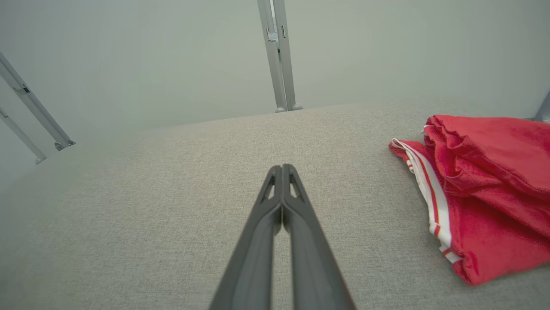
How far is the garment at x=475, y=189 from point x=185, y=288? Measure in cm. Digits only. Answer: 28.7
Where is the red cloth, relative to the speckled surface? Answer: on top of it
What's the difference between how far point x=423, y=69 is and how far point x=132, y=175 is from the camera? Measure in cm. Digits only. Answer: 34.1
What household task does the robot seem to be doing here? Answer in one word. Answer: Folding
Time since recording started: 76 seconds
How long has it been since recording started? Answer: It has been 76 seconds since recording started.
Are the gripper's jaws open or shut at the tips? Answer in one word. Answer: Shut
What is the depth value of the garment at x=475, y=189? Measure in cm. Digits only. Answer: 18.3
